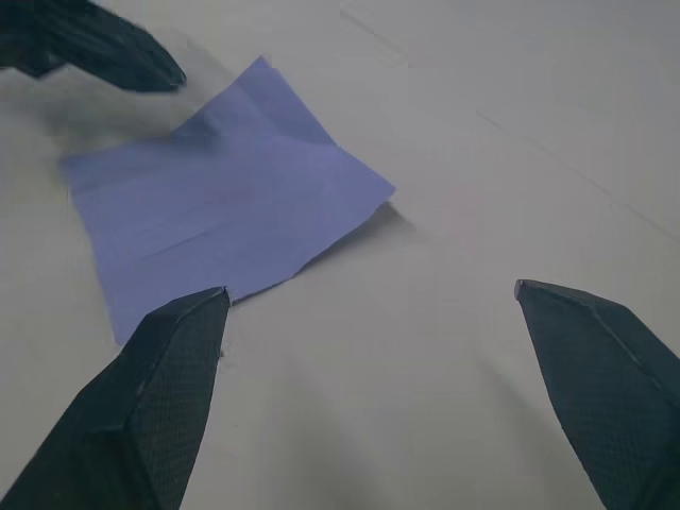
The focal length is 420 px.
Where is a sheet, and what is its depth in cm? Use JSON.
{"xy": [222, 211], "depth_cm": 20.9}
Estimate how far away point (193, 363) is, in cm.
7.7
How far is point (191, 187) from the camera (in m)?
0.219
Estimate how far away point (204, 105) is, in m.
0.261
